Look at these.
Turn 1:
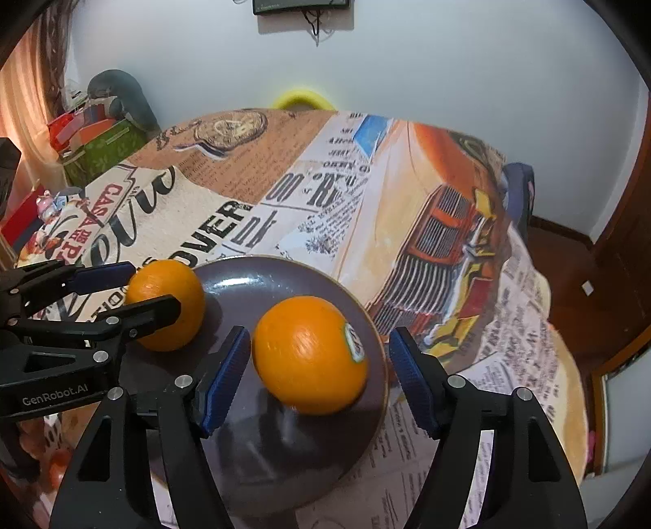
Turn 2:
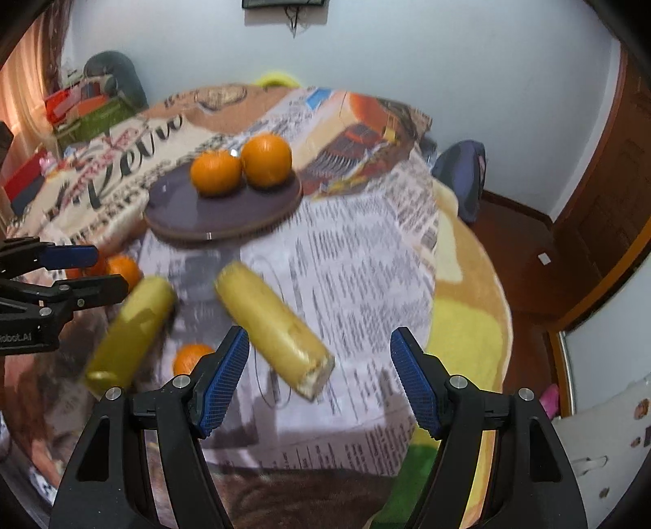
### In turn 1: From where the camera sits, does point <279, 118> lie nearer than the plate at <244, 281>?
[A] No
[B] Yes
A

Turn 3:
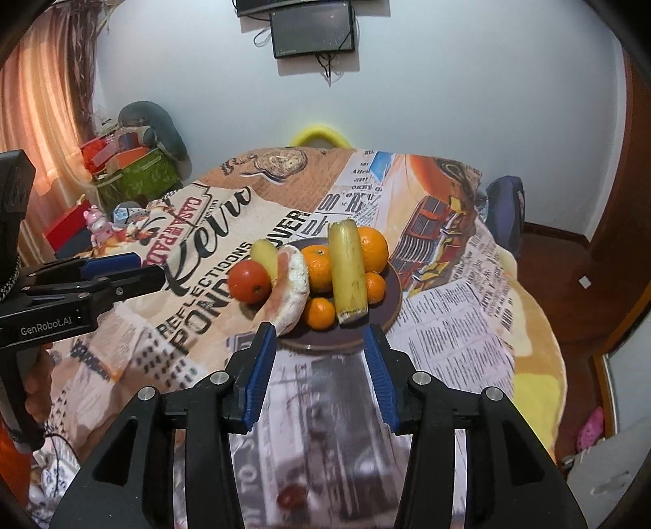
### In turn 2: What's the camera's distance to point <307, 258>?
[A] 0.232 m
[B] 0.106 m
A

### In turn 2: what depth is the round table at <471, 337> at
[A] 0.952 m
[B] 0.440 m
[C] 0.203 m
C

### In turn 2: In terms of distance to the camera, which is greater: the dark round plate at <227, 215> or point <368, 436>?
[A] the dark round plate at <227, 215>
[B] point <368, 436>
A

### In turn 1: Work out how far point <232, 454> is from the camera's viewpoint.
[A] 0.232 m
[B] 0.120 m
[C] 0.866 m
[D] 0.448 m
B

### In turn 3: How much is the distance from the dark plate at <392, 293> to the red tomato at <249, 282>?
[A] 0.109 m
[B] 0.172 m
B

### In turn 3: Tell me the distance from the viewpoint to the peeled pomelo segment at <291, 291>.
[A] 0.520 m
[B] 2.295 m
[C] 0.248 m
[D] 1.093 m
C

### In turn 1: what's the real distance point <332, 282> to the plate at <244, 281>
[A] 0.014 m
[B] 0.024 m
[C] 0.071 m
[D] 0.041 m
C

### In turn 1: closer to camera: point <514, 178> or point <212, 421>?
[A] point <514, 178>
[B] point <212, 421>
B

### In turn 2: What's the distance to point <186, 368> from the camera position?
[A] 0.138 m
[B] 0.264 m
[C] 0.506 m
A

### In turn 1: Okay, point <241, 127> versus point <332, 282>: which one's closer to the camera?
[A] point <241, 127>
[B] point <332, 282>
B

